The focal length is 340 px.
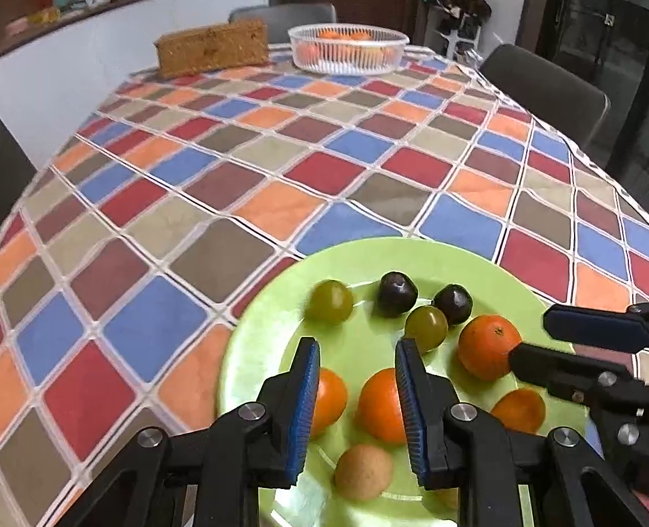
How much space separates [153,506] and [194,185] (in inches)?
13.00

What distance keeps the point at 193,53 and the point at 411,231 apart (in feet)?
2.13

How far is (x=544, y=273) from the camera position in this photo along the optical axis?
0.833ft

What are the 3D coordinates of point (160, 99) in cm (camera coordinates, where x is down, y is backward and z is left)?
(-30.4, -54.3, 31.6)

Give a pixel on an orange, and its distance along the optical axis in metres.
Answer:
(380,406), 0.152 metres

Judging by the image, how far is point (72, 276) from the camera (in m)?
0.25

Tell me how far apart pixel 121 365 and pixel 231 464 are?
0.597 ft

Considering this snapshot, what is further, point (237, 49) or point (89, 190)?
point (237, 49)

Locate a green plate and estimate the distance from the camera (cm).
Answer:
(271,328), 20.2 cm

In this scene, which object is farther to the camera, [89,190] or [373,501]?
[89,190]

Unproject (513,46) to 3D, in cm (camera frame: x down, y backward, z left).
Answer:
(-50.5, -58.6, -42.1)

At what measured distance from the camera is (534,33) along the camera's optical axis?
3.986ft

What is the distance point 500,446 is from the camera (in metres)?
0.06

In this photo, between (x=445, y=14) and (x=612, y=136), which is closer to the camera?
(x=612, y=136)

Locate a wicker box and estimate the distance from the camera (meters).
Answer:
(212, 48), 0.614 meters

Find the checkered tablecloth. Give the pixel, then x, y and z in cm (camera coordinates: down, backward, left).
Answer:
[249,171], at (-9.6, -35.0, 8.0)

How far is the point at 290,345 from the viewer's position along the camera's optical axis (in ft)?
0.65

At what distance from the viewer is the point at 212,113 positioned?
471 millimetres

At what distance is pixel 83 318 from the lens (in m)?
0.22

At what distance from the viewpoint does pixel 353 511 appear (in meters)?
0.13

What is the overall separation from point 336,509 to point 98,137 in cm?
59.0

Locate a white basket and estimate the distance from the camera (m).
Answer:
(349, 48), 0.560 m

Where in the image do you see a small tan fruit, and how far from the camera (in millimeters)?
(363,473), 136 millimeters
